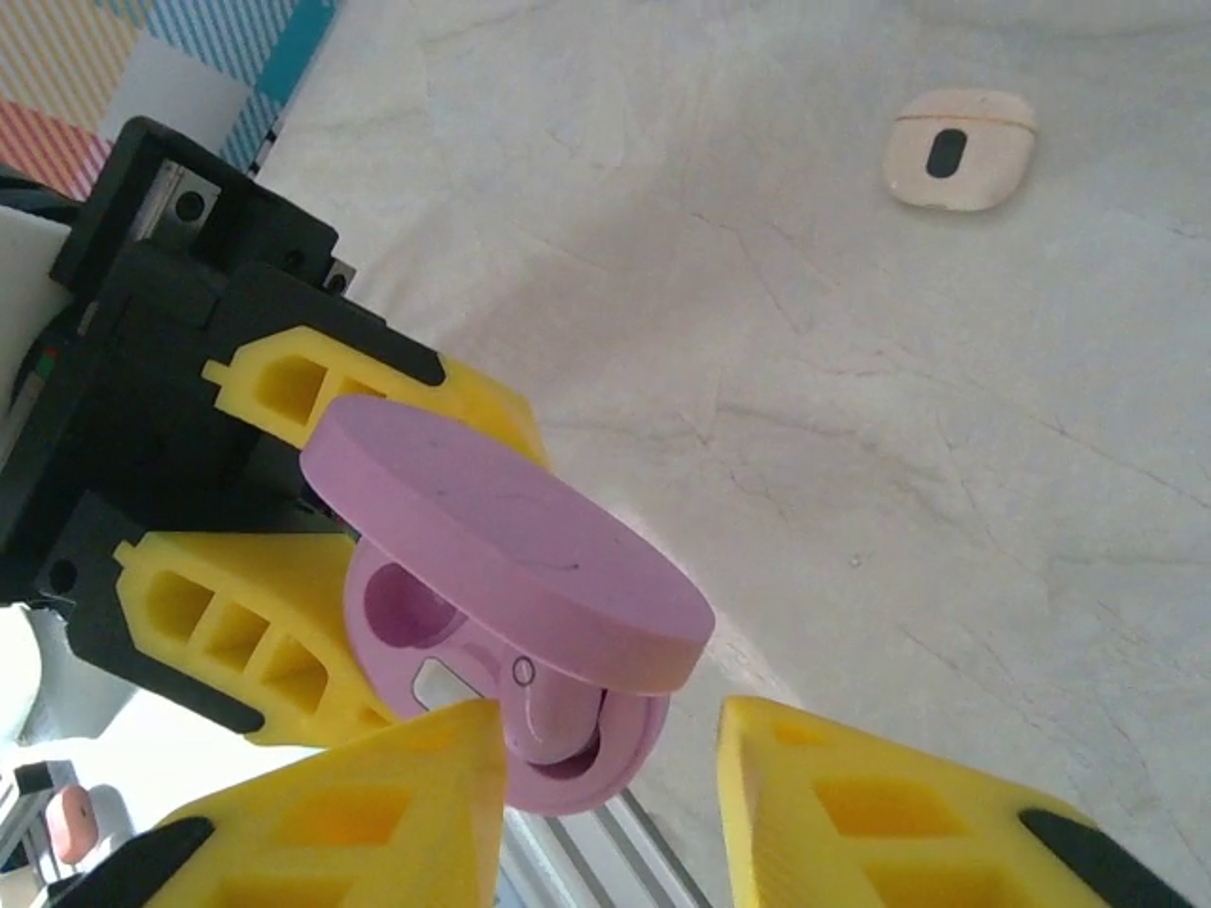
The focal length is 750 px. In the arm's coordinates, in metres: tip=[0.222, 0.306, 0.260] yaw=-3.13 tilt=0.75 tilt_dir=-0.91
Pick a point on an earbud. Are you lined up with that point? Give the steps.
Earbud: pixel (549, 700)
Spot straight below the gripper: (661, 712)
Gap right in the image ≈ -0.015 m
Gap up in the image ≈ 0.001 m
Image right, in the arm's axes = (cos(yaw), sin(yaw)) = (cos(-3.13), sin(-3.13)) = (-1.000, -0.012)
Image up, in the arm's axes = (-sin(yaw), cos(yaw)) = (0.012, -1.000)
Move = gap right * image right + gap up * image up = -0.015 * (-1.000, -0.012) + 0.001 * (0.012, -1.000) = (0.015, -0.001) m
Goal = tip + move = (0.222, 0.306) + (0.015, -0.001) = (0.237, 0.305) m
Distance to move = sqrt(0.015^2 + (-0.001)^2) = 0.015 m
Lined up (within 0.02 m)? 0.015 < 0.02, so yes
